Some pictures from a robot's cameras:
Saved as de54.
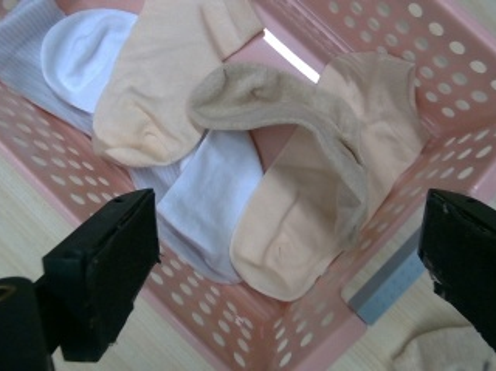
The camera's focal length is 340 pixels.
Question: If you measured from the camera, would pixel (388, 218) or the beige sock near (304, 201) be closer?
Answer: pixel (388, 218)

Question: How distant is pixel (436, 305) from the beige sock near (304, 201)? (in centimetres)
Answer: 12.1 centimetres

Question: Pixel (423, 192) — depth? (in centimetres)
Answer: 19.3 centimetres

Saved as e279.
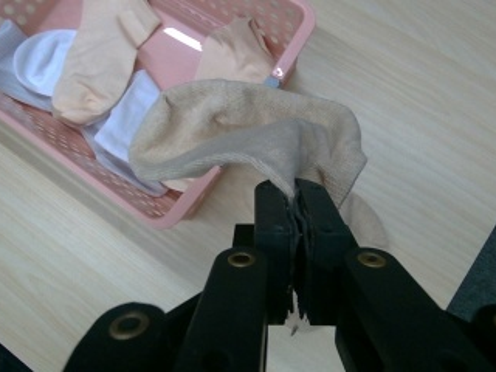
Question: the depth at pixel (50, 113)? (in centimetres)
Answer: 36.1 centimetres

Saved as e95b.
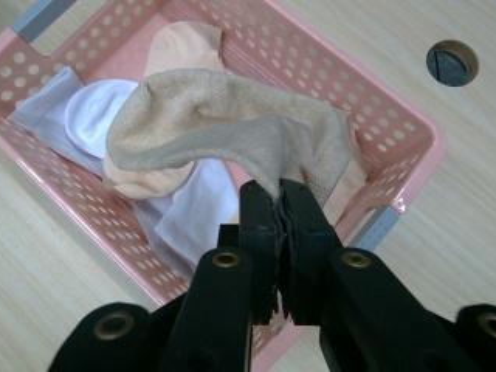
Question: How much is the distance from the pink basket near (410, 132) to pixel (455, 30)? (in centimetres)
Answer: 16.4 centimetres

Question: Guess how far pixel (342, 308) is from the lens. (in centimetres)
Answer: 6.5 centimetres

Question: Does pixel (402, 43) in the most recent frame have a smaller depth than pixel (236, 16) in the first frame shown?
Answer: no

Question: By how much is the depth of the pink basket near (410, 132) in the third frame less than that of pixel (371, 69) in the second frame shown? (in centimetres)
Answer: 8.8 centimetres

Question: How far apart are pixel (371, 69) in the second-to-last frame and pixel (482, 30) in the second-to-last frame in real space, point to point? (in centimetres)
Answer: 11.9 centimetres

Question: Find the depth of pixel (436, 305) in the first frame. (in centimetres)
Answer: 23.5 centimetres

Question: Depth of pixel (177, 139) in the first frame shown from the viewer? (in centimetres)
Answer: 22.1 centimetres

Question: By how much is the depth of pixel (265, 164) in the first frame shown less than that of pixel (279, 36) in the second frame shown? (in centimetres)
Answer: 7.3 centimetres

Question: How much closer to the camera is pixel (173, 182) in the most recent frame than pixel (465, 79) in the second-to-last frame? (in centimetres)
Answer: 4.6 centimetres

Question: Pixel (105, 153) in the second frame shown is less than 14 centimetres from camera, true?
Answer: no

